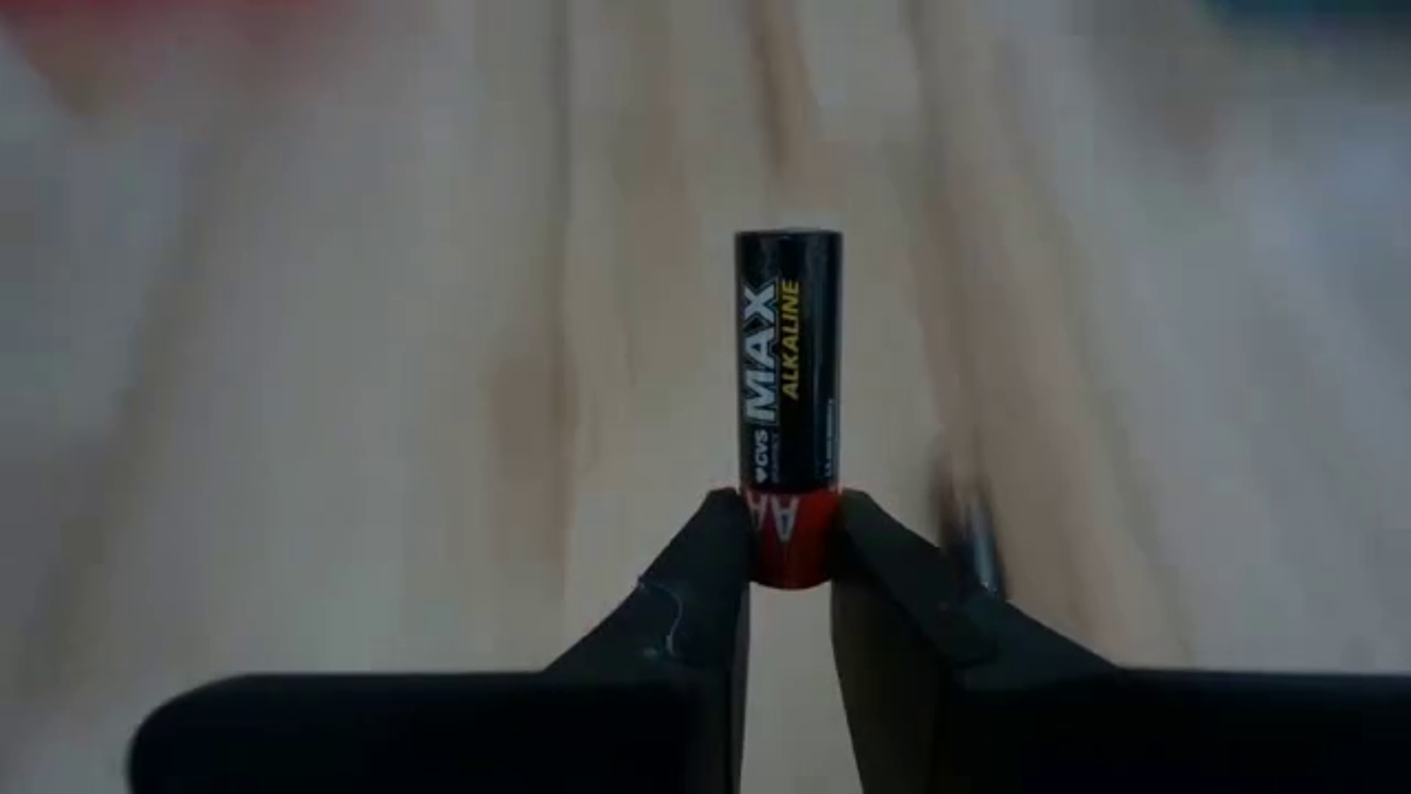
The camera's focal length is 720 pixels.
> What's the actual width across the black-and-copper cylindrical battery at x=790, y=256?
13 mm.
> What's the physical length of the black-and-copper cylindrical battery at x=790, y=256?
46 mm.
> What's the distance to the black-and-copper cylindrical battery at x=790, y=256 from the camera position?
89 mm.
